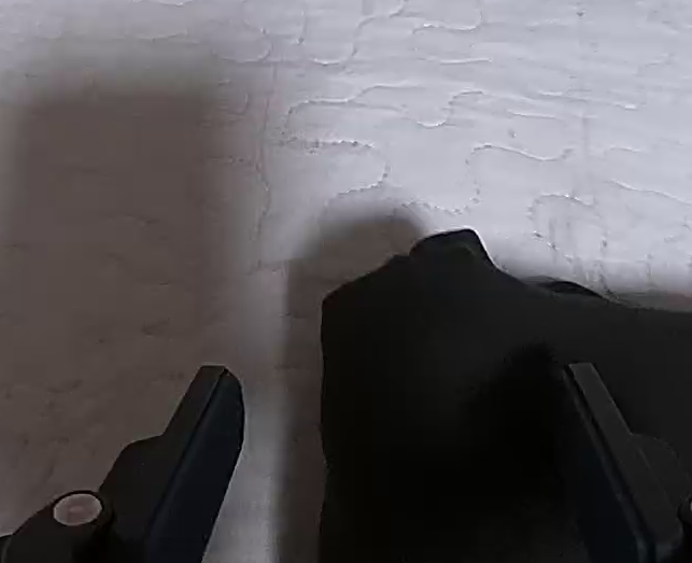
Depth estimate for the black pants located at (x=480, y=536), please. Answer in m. Its depth is about 0.119 m.
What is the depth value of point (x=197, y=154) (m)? Roughly 0.184 m.
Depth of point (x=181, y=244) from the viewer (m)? The depth is 0.175 m.
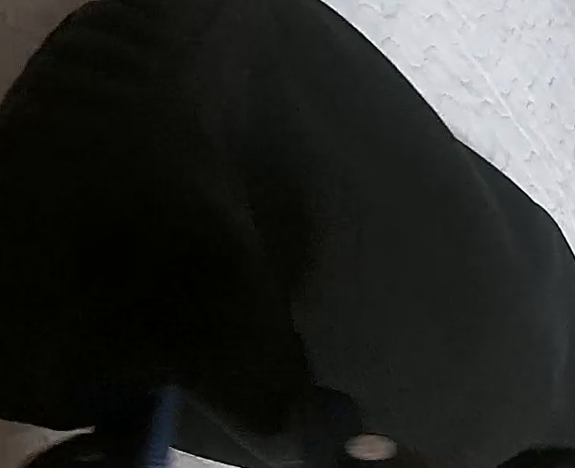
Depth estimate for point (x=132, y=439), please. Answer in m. Its depth is about 0.081 m.
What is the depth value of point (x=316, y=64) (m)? Roughly 0.157 m.
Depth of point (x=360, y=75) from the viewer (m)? The depth is 0.168 m.
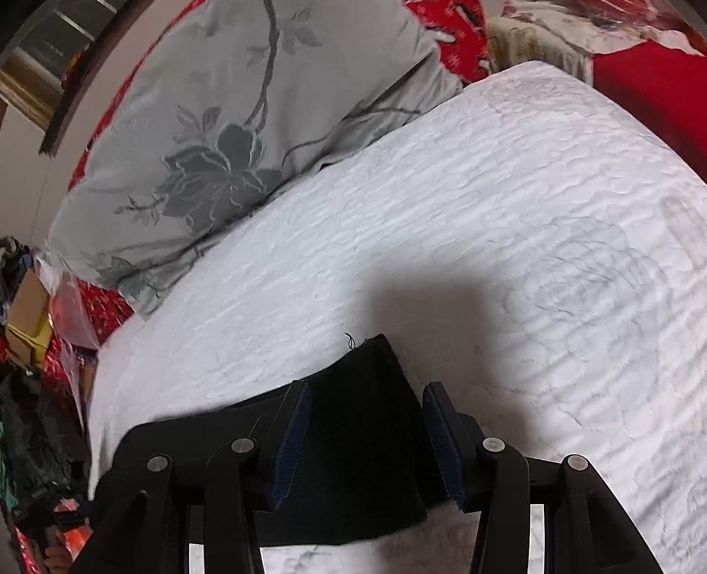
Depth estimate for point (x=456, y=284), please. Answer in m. Its depth is about 0.166 m.
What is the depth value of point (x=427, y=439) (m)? Roughly 0.131 m.
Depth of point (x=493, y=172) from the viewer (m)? The depth is 0.187 m.
